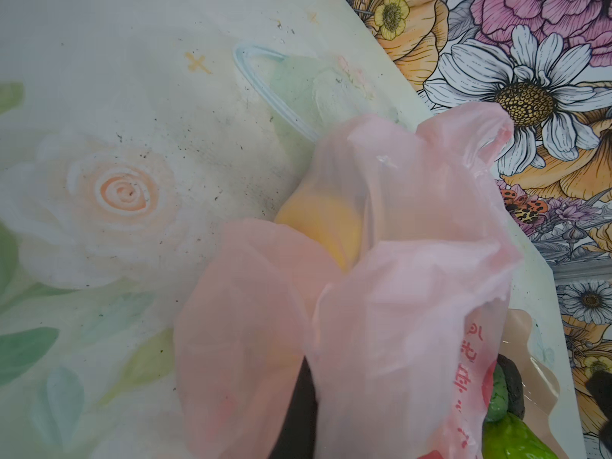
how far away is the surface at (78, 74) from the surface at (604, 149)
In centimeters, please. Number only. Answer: 79.2
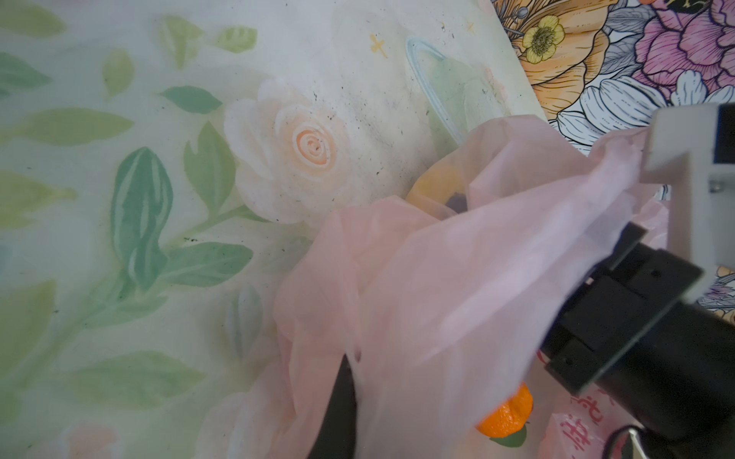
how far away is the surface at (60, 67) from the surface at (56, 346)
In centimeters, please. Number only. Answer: 11.7
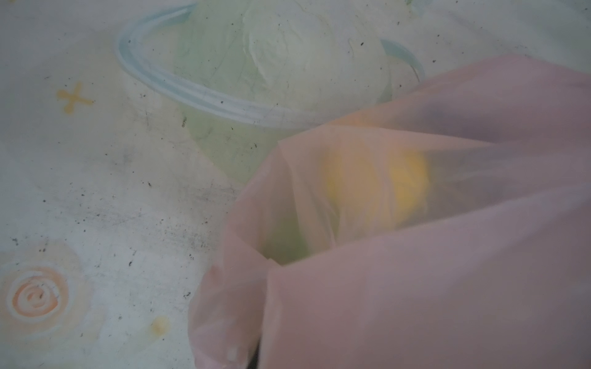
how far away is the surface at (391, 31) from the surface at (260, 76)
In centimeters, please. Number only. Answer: 14.3
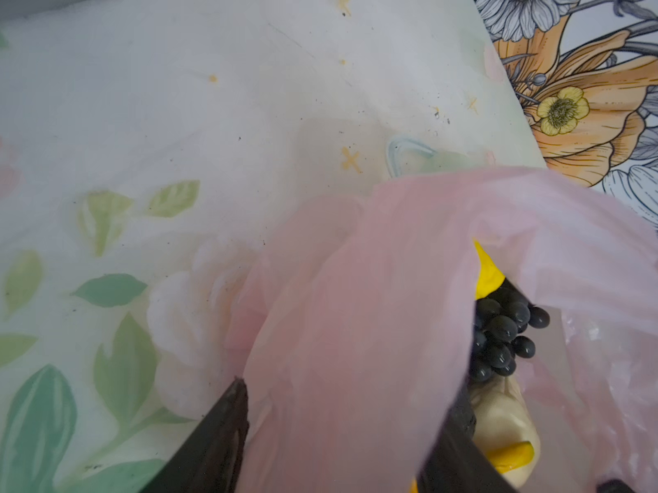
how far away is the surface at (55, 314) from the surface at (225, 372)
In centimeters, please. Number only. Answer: 8.5
